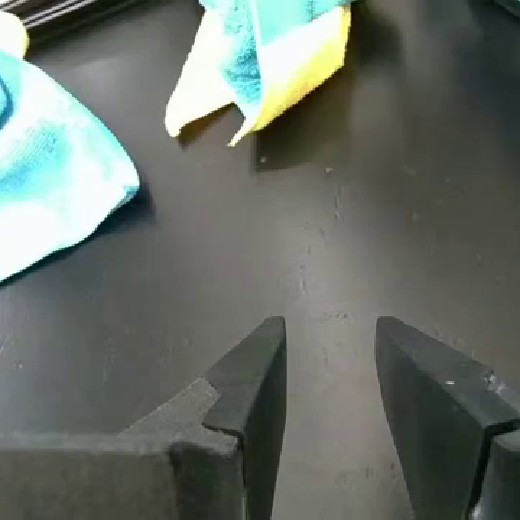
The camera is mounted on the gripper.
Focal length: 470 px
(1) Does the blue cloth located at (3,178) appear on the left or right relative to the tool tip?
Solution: Left.
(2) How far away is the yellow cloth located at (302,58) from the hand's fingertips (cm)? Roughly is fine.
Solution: 23 cm.
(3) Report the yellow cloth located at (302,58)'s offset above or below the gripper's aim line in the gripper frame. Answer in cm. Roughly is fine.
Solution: Up: 8 cm.
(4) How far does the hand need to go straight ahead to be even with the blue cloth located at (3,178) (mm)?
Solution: 200 mm.
